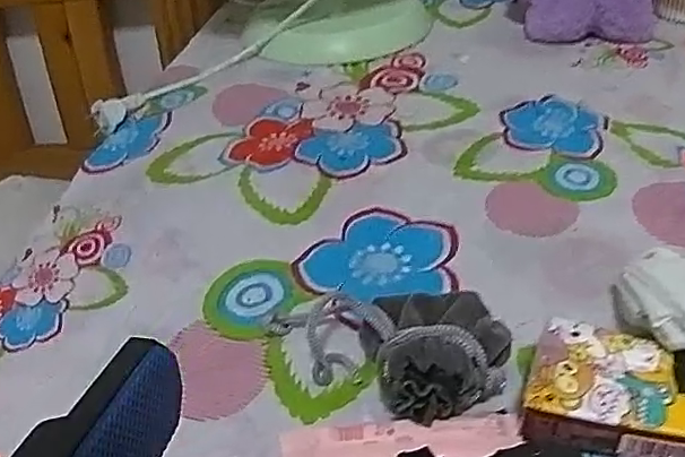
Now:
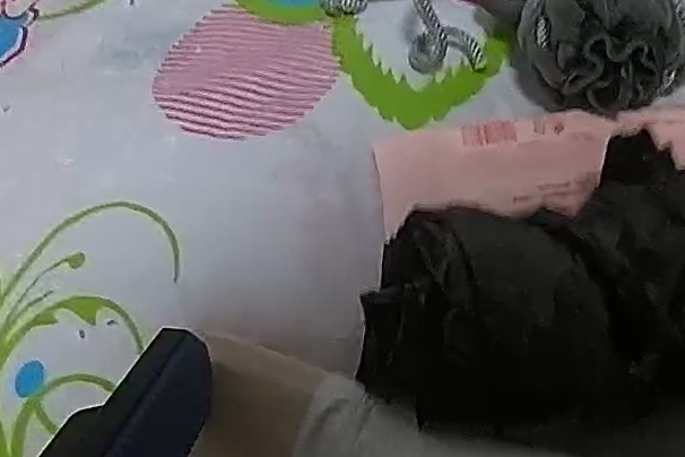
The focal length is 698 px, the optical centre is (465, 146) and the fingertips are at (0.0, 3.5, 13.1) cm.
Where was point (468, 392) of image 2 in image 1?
out of view
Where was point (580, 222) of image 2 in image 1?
out of view
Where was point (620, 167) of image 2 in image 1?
out of view
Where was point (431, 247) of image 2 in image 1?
out of view
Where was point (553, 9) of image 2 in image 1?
[389, 358]
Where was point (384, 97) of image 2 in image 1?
[293, 401]
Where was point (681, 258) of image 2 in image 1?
out of view
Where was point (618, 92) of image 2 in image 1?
[427, 411]
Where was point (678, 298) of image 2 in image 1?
out of view
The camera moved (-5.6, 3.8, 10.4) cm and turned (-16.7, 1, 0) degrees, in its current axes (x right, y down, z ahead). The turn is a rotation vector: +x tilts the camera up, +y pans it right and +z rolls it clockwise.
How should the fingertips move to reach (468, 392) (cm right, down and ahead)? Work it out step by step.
In image 1: out of view, so can't triangulate
Estimated depth ≈ 10.3 cm
Right of the camera ≈ 0.0 cm
Down from the camera ≈ 3.8 cm
From the fingertips = (right, down, depth) − fingertips = (0.0, 3.8, 10.3) − (0.0, 3.5, 13.1) = (0.0, 0.3, -2.8) cm
Is that point where the fingertips would close? maybe
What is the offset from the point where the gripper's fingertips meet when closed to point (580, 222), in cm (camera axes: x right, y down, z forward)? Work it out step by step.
In image 1: out of view, so can't triangulate
Estimated depth ≈ 11.8 cm
Right of the camera = (x − centre x) × depth ÷ focal length = (580 − 465) × 11.8 ÷ 698 = 1.9 cm
Down from the camera = (y − centre y) × depth ÷ focal length = (222 − 146) × 11.8 ÷ 698 = 1.3 cm
From the fingertips = (right, down, depth) − fingertips = (1.9, 1.3, 11.8) − (0.0, 3.5, 13.1) = (1.9, -2.2, -1.3) cm
Is that point where the fingertips would close? no
